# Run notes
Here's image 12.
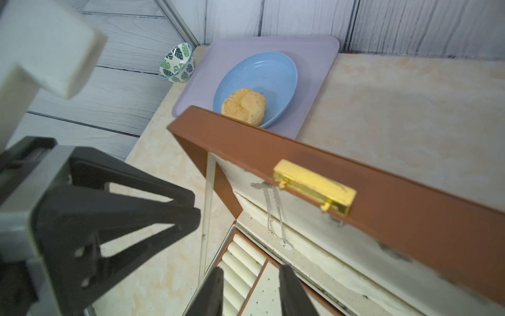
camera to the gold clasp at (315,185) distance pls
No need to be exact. 70 millimetres
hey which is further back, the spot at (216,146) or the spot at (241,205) the spot at (241,205)
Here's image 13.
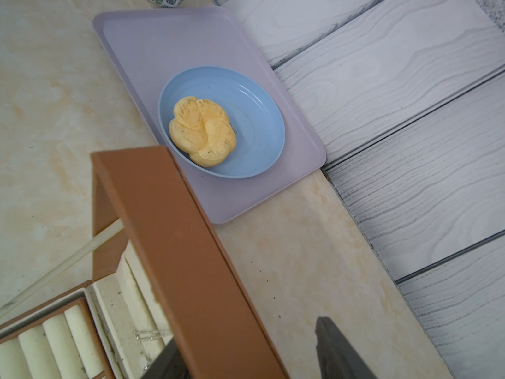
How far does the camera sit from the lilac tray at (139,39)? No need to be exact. 371 millimetres
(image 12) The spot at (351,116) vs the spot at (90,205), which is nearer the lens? the spot at (90,205)
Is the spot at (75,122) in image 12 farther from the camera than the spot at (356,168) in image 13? yep
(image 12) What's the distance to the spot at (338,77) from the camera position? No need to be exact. 330 millimetres
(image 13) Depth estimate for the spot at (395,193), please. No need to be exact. 337 millimetres
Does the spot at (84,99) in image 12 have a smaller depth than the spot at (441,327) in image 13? nope
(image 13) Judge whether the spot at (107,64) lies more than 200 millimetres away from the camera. yep
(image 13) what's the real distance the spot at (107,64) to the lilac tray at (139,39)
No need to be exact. 72 millimetres
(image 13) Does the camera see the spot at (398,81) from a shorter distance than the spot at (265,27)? yep
